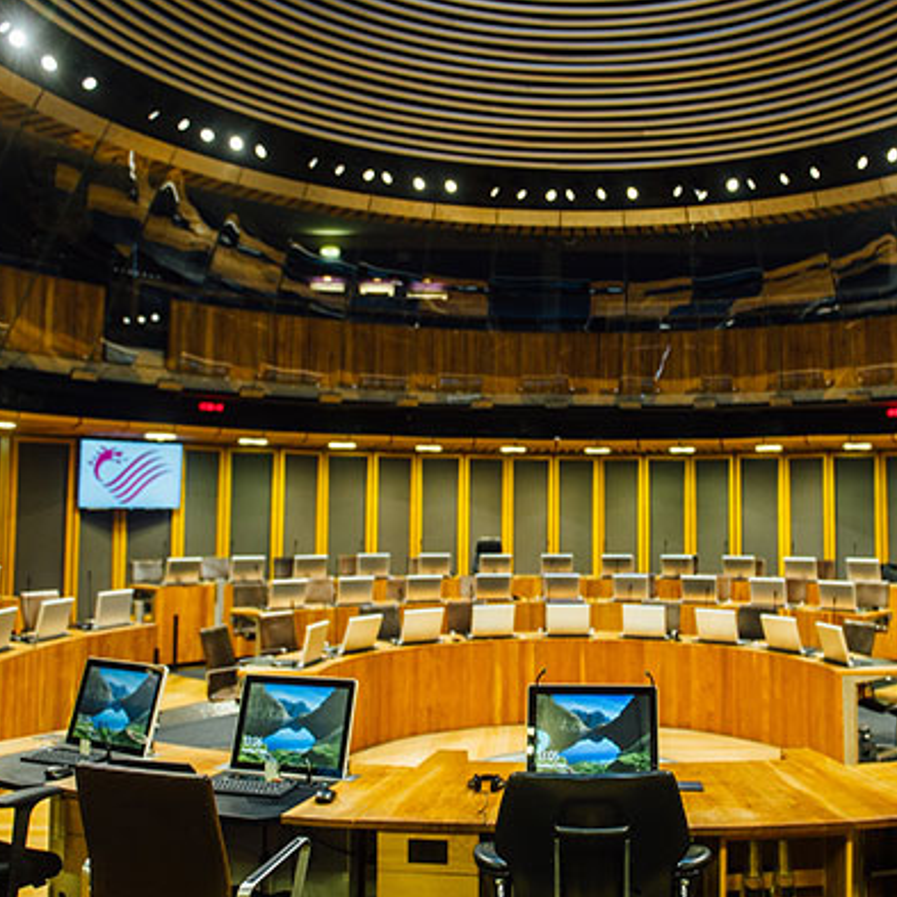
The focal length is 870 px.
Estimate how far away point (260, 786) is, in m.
3.64
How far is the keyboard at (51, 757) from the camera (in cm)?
393.6
